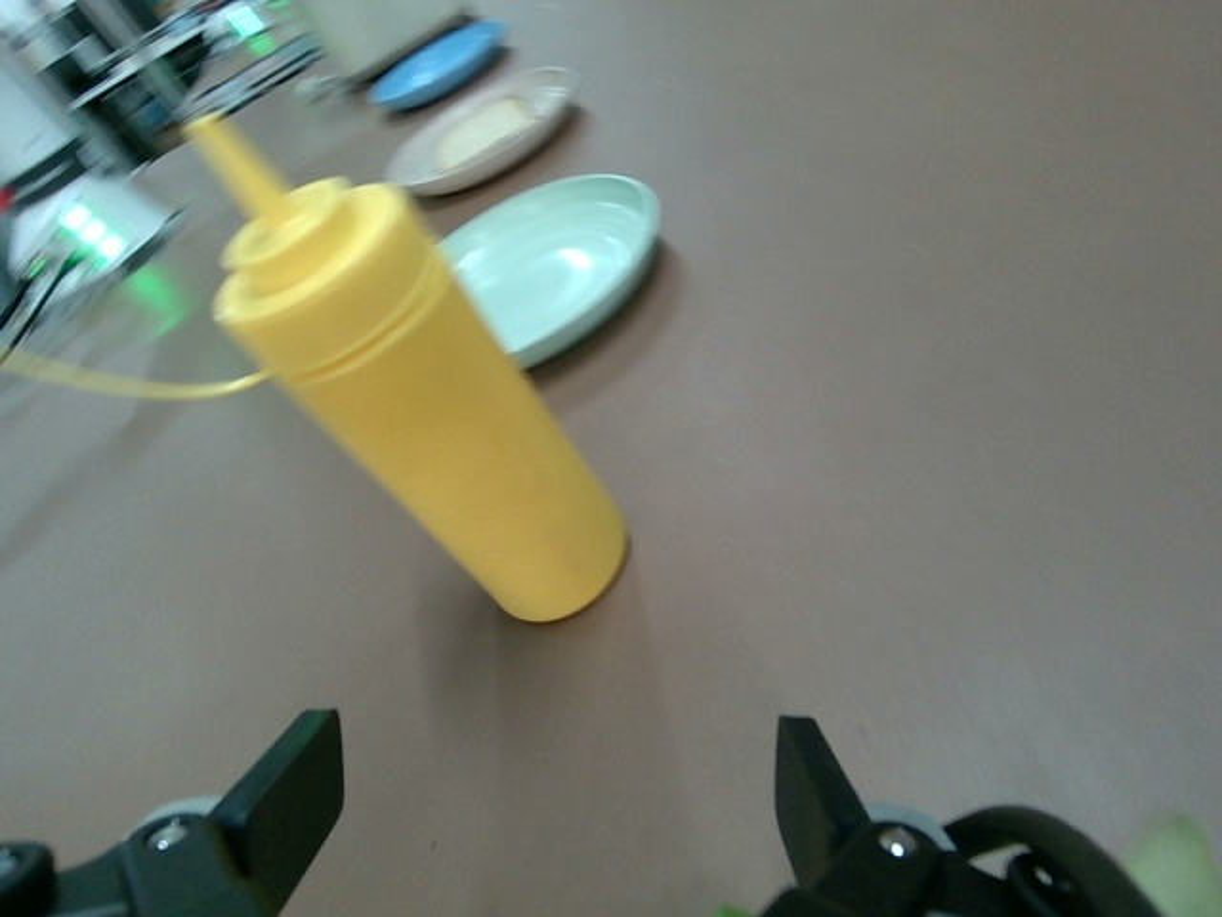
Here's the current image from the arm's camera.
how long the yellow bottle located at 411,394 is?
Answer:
Somewhere around 201 mm.
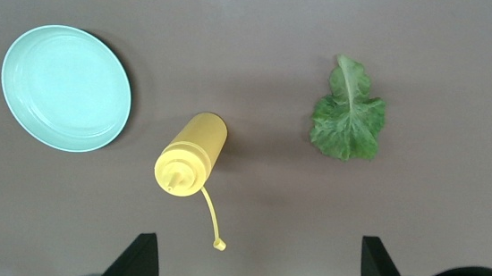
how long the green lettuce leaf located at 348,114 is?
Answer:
Somewhere around 154 mm.
